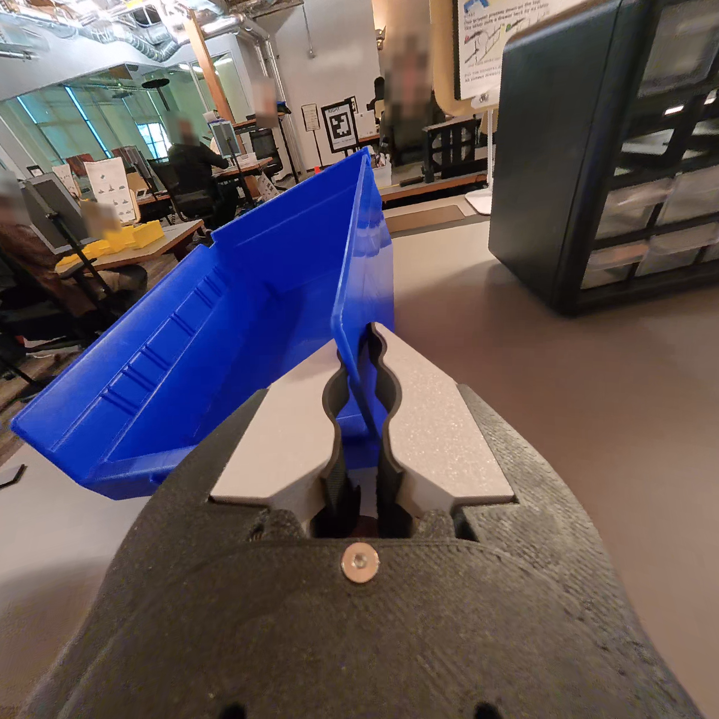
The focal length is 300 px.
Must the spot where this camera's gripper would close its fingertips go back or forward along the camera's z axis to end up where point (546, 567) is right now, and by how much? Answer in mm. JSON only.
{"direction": "back", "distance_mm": 99}

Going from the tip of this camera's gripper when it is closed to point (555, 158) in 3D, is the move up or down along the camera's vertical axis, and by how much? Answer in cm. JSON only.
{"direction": "up", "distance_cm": 14.6}

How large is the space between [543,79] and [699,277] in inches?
8.80

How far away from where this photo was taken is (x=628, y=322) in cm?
27.1

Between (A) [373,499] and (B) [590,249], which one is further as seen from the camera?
(B) [590,249]

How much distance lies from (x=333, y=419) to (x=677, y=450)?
22.4 centimetres

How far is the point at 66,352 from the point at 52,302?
4.072 ft

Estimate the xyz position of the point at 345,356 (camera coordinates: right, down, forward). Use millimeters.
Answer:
(-5, -1, 114)

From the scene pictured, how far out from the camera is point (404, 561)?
0.050 meters

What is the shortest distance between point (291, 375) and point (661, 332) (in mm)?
320

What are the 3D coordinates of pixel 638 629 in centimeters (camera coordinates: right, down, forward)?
(4.3, 4.1, 4.6)

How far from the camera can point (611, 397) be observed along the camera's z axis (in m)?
0.218

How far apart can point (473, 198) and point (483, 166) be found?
124.8 cm

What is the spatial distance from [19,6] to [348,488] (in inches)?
295.09

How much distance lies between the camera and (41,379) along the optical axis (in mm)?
2207

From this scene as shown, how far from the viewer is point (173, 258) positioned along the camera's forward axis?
3803 millimetres

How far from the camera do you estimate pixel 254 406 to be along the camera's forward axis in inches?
3.44

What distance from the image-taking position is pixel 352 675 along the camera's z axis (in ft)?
0.129

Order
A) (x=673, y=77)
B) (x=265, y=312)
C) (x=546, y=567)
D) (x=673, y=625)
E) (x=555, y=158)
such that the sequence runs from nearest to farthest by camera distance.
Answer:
1. (x=546, y=567)
2. (x=673, y=625)
3. (x=673, y=77)
4. (x=555, y=158)
5. (x=265, y=312)

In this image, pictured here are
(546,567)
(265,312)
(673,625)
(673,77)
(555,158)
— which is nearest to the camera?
(546,567)

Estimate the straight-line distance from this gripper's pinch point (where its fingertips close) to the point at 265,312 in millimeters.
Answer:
258

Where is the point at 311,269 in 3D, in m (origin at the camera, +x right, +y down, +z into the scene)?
(-0.060, -0.112, 0.375)

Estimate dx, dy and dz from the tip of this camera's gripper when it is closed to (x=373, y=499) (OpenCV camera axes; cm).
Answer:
(0.9, 10.6, 4.0)

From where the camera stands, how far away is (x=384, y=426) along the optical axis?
80 millimetres

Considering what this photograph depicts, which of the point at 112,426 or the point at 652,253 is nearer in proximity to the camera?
the point at 112,426

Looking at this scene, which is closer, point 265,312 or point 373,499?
point 373,499

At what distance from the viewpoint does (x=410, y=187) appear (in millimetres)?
1646
